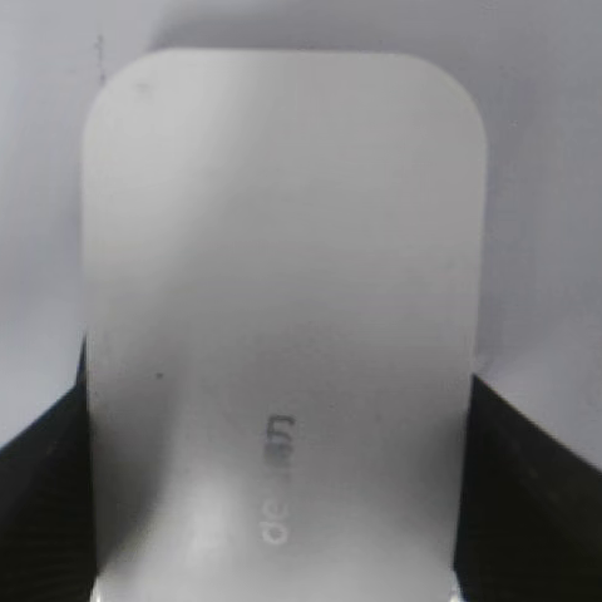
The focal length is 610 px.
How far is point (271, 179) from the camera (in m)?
0.095
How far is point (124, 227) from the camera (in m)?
0.096
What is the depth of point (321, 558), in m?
0.103
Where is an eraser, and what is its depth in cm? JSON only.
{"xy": [277, 314], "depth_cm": 9.8}
